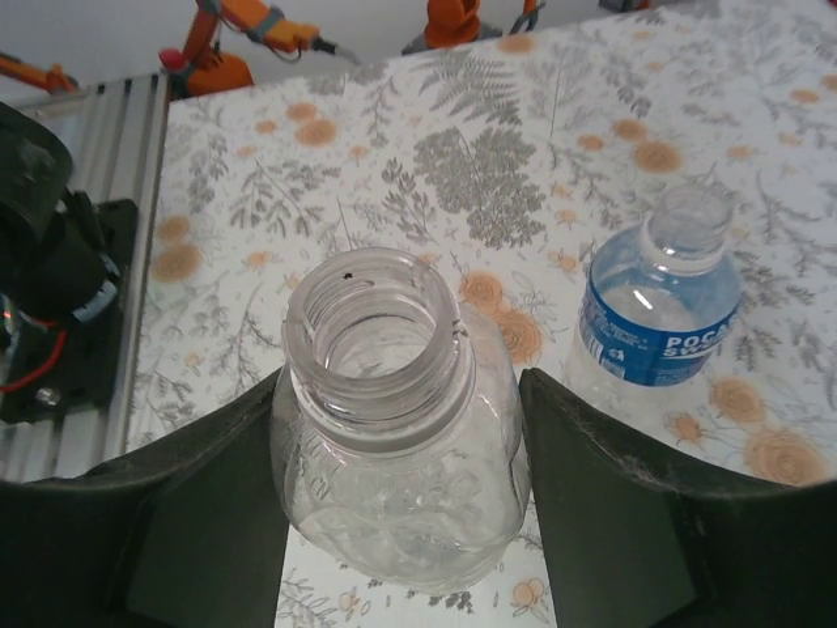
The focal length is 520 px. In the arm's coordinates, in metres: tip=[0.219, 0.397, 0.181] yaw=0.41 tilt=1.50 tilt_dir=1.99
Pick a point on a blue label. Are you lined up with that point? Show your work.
Blue label: pixel (644, 356)
Where the gripper would land if lowered vertically: (415, 378)
Error right in the picture ≈ 0.093 m
Error up in the picture ≈ 0.044 m
Picture right, in the arm's axes = (cos(yaw), sin(yaw)) = (cos(0.41), sin(0.41)) = (0.917, 0.399)
Picture up, in the arm's axes = (-sin(yaw), cos(yaw)) = (-0.399, 0.917)
Move = error right * picture right + error up * picture up = 0.093 * (0.917, 0.399) + 0.044 * (-0.399, 0.917) = (0.068, 0.077) m
New position = tip + move = (0.219, 0.397) + (0.068, 0.077) = (0.287, 0.474) m
Length of the move = sqrt(0.068^2 + 0.077^2) = 0.103 m
Lined up (within 0.02 m)? 0.103 >= 0.02, so no
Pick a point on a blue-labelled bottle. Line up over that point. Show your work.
Blue-labelled bottle: pixel (663, 284)
Where the gripper would land if lowered vertically: (415, 378)
Error right in the picture ≈ 0.096 m
Error up in the picture ≈ 0.058 m
Picture right, in the arm's axes = (cos(yaw), sin(yaw)) = (cos(0.41), sin(0.41)) = (0.917, 0.399)
Picture up, in the arm's axes = (-sin(yaw), cos(yaw)) = (-0.399, 0.917)
Move = error right * picture right + error up * picture up = 0.096 * (0.917, 0.399) + 0.058 * (-0.399, 0.917) = (0.065, 0.091) m
New position = tip + move = (0.219, 0.397) + (0.065, 0.091) = (0.284, 0.488) m
Length of the move = sqrt(0.065^2 + 0.091^2) = 0.112 m
Lined up to begin with (within 0.02 m)? 0.112 >= 0.02, so no
